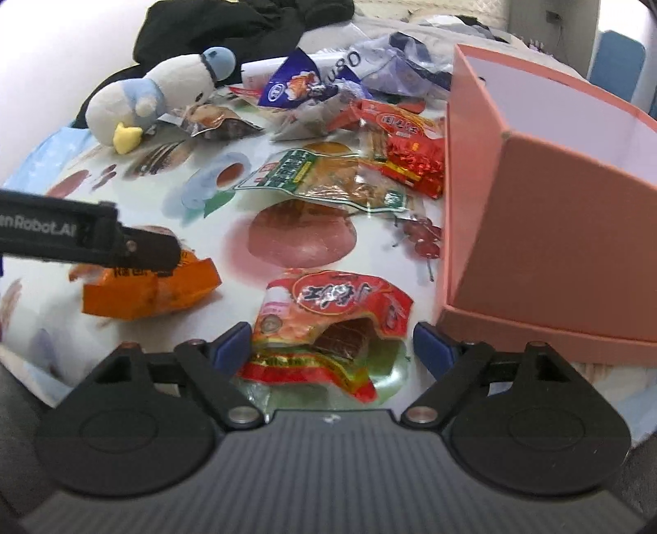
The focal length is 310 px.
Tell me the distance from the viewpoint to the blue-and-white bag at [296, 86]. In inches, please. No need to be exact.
14 inches from the camera.

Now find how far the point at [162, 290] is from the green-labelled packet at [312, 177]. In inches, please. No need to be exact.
About 6 inches, straight-line.

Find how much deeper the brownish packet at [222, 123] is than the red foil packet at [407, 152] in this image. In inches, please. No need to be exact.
Estimated 3 inches.

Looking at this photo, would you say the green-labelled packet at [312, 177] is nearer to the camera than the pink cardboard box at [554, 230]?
No

